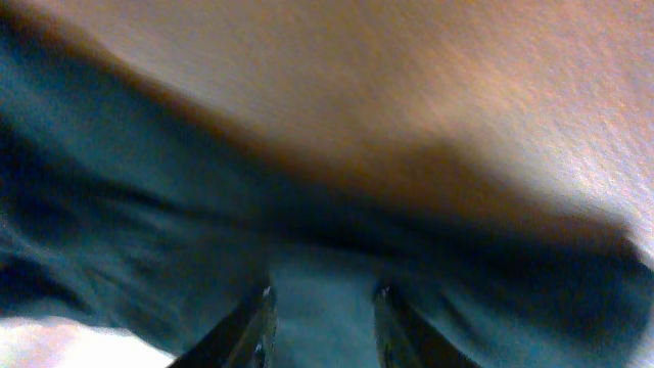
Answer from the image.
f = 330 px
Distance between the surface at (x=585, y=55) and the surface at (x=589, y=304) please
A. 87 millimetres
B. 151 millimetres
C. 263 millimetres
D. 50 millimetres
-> A.
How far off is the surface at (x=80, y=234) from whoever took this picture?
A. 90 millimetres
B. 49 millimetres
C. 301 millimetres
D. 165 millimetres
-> D.
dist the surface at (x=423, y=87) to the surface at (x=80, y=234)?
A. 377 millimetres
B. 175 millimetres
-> B.
